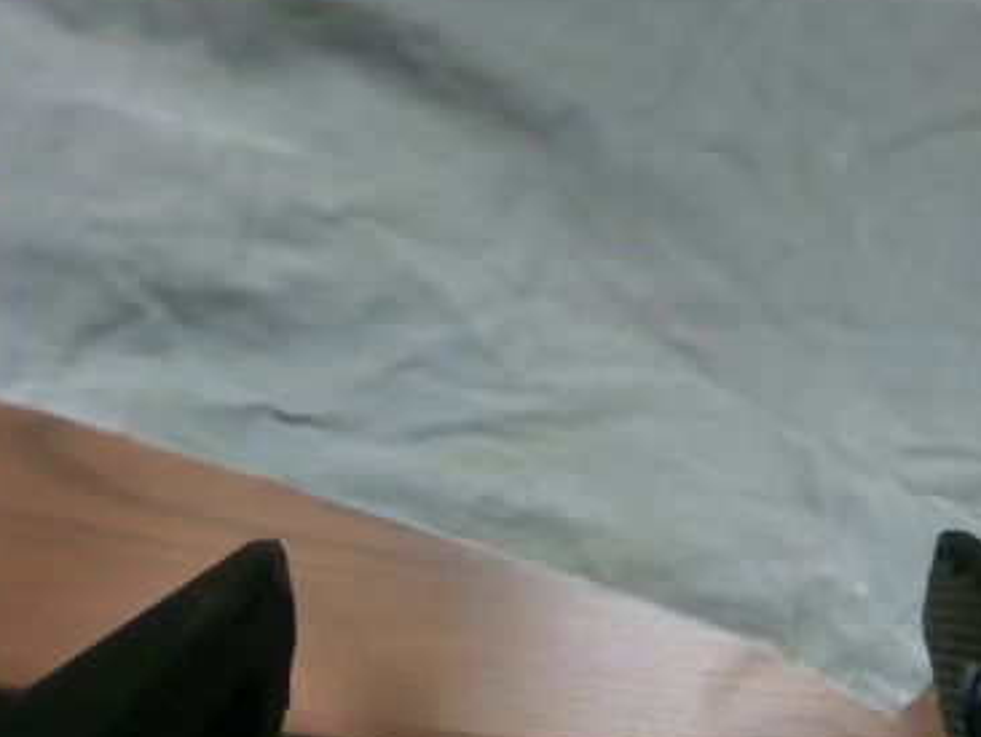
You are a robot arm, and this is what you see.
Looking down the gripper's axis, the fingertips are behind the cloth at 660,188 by 13.6 cm.
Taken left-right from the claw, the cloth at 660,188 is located 1.3 cm right.
